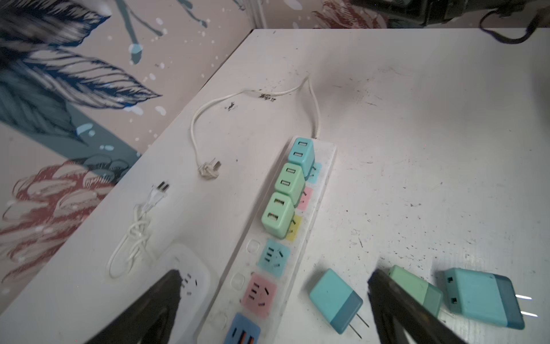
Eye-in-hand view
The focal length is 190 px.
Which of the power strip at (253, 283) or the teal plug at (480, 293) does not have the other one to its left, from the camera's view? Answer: The power strip.
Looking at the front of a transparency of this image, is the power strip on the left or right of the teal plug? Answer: Left.
